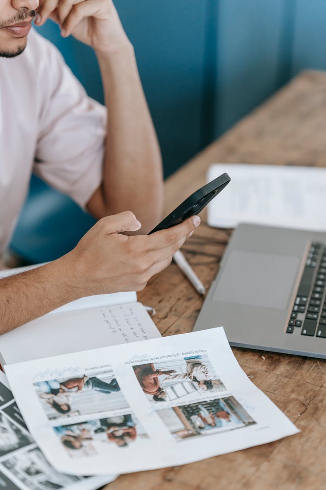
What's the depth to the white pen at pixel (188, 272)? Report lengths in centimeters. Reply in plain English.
Measured from the camera, the white pen at pixel (188, 272) is 109.3 centimeters away.
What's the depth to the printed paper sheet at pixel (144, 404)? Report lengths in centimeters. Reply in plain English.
Measured from the camera, the printed paper sheet at pixel (144, 404) is 85.5 centimeters away.
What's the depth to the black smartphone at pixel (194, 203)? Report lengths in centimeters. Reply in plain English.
Measured from the camera, the black smartphone at pixel (194, 203) is 91.5 centimeters away.
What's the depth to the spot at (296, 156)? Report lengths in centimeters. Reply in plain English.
Measured from the camera, the spot at (296, 156) is 145.8 centimeters away.
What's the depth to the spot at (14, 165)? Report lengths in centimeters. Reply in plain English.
Measured from the camera, the spot at (14, 165) is 131.7 centimeters away.
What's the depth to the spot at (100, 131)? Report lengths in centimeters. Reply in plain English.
Measured from the camera, the spot at (100, 131) is 133.5 centimeters away.
